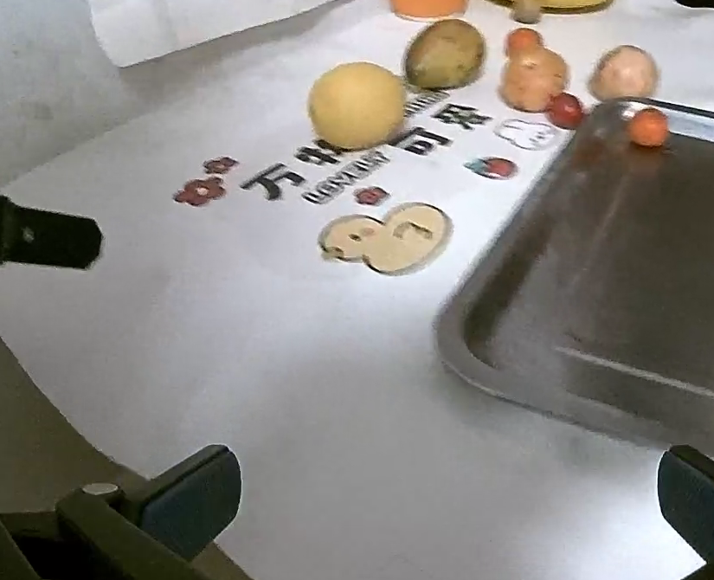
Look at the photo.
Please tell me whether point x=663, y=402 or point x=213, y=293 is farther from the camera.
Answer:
point x=213, y=293
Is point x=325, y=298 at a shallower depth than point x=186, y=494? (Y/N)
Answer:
N
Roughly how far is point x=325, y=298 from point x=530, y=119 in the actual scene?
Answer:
22.4 centimetres
